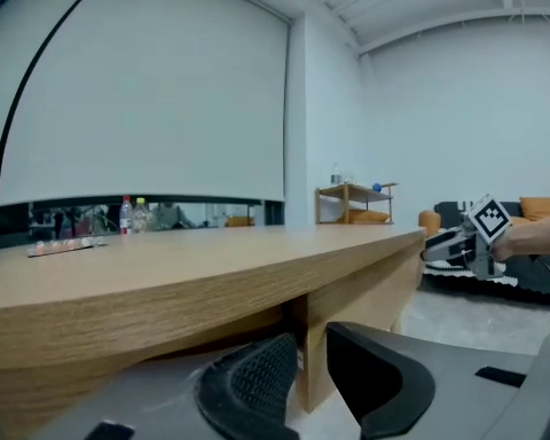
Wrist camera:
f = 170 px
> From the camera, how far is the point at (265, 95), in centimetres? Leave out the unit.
117.2
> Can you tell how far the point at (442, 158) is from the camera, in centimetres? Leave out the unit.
109.7
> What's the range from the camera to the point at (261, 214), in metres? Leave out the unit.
1.396
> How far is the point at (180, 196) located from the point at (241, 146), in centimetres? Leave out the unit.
47.3
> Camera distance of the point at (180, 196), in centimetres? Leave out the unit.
92.1
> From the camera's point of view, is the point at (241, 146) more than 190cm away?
no
